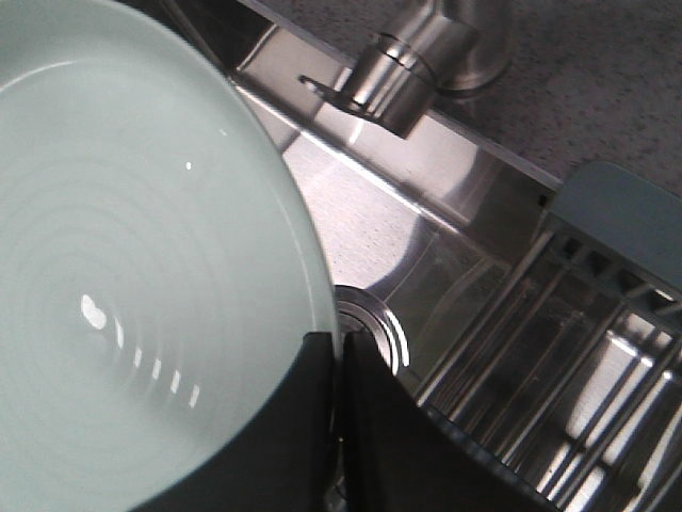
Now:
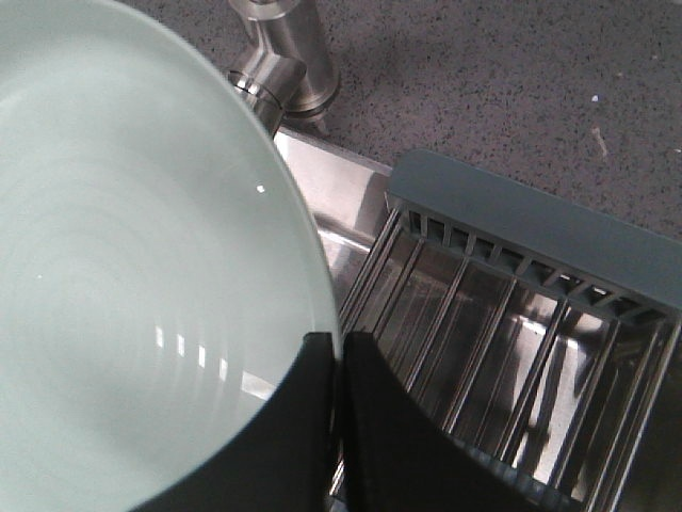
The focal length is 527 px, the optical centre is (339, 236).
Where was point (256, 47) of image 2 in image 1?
[422, 5]
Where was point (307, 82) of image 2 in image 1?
[473, 55]
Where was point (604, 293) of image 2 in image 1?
out of view
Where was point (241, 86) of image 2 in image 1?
[392, 55]
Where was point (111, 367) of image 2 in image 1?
hidden
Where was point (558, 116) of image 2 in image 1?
out of view
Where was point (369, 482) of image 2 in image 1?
on the gripper
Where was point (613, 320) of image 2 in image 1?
out of view
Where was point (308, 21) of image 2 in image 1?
out of view
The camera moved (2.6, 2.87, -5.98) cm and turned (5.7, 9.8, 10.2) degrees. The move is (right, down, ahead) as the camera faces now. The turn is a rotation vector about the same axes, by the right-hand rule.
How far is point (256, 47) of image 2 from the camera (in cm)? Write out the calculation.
In image 1: (422, 5)
Lens distortion: small
Without the rotation = (422, 5) rotated by (-5.7, -9.8, -10.2) degrees = (294, 63)
Disparity in x = 294 − 256 = 38 px
Pixels from centre = 294 − 339 = -45 px
Depth = (focal length × move right − pixels from centre × move ahead) / disparity = (527 × 2.6 − (-45) × (-5.98)) / 38 = (1370.2 − 269.1) / 38 = 1101.1 / 38 = 29.0 cm
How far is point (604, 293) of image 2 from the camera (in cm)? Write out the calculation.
In image 1: out of view, so can't triangulate
Depth by eye ≈ 30.1 cm
